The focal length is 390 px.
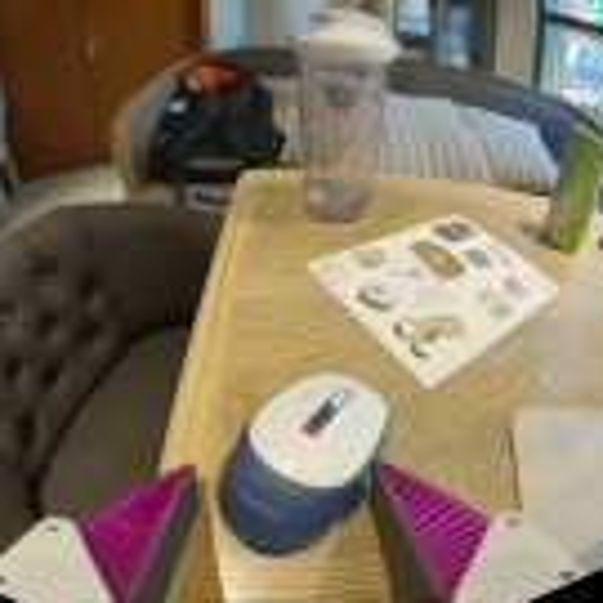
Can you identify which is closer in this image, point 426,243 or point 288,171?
point 426,243

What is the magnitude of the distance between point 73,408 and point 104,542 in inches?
21.07

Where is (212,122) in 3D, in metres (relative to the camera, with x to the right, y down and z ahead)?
(-0.252, -0.528, 1.042)

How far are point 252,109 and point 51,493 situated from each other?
1.14 m

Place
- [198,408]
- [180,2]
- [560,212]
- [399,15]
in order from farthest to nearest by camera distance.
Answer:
1. [180,2]
2. [399,15]
3. [560,212]
4. [198,408]

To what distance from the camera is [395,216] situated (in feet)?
1.38

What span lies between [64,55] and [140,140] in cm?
224.7

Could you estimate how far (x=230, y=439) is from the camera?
21.7 centimetres

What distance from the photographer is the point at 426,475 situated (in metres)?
0.20

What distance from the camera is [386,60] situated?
0.29m

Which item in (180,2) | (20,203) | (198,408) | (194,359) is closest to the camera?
(198,408)

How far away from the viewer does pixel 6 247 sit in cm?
45.3

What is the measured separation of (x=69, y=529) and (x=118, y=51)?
10.371ft

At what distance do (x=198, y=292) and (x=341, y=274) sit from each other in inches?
14.01

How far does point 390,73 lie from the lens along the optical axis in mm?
1247

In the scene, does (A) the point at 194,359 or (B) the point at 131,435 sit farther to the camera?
(B) the point at 131,435

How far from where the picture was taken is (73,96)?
2.35 metres

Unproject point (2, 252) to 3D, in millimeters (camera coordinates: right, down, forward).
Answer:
(-435, -79, 446)

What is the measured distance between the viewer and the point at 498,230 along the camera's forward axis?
417 mm

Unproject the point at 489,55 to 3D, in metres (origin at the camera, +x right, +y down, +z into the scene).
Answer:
(1.325, -1.703, 2.045)

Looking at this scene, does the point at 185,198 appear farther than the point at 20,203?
No

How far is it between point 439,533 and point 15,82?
361.5 centimetres

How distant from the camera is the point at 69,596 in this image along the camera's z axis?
0.182 feet
